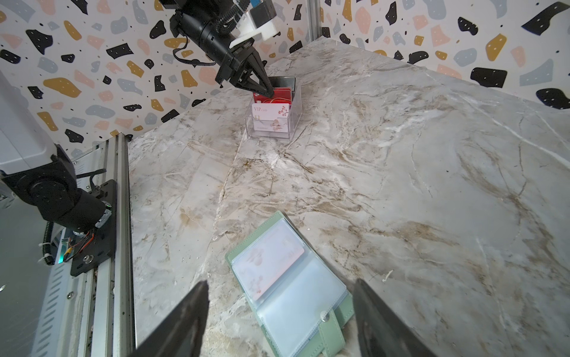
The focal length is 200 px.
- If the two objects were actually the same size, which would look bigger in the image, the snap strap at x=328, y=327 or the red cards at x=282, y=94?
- the snap strap
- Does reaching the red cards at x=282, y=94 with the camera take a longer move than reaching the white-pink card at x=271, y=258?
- yes
